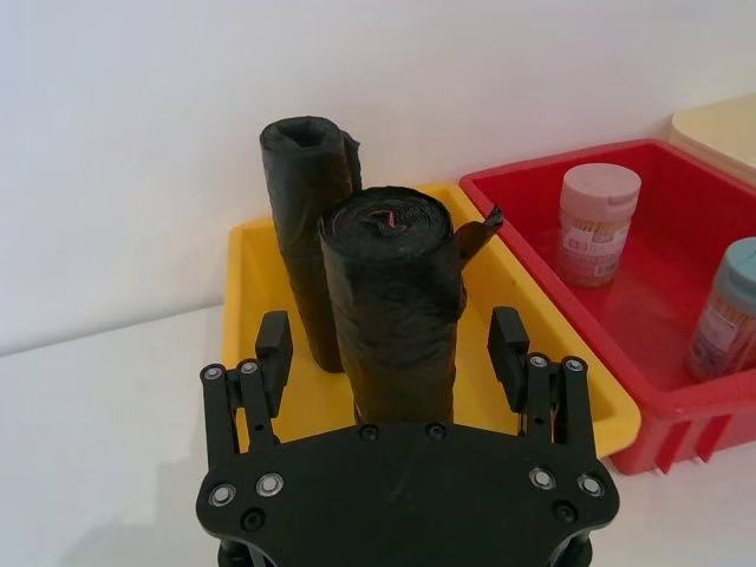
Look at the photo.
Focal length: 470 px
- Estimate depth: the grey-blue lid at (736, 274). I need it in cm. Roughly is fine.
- roughly 24 cm
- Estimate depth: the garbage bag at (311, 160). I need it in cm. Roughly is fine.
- roughly 22 cm
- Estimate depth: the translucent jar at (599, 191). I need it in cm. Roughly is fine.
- roughly 31 cm
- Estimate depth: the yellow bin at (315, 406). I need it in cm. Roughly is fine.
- roughly 30 cm
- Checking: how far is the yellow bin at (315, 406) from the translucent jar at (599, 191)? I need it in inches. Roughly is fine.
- roughly 9 in
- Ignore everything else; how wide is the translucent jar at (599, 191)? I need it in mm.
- roughly 46 mm
